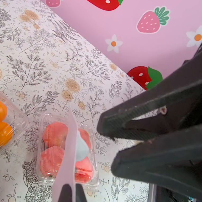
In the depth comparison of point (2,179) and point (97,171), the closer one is point (2,179).
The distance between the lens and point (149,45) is 23.8 inches.
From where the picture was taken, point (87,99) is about 16.7 inches away.
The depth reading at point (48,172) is 9.1 inches.
